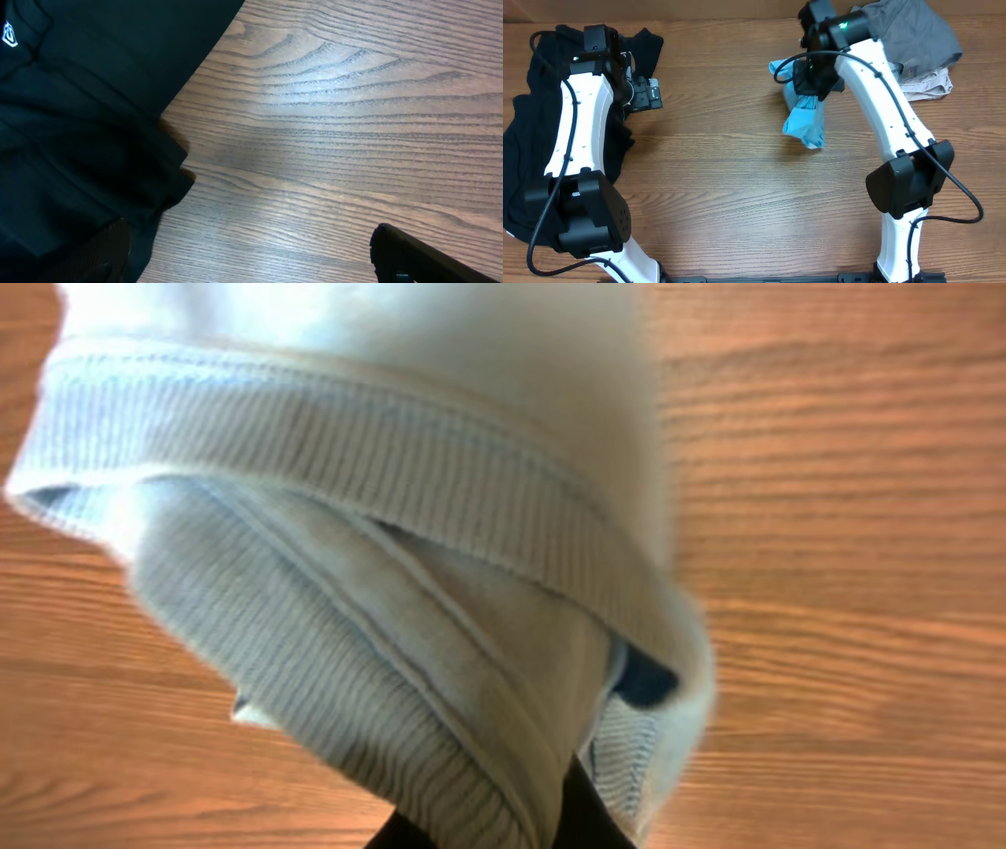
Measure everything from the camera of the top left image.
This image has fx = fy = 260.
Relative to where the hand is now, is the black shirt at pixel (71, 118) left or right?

left

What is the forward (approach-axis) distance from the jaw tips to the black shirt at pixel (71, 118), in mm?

108 mm

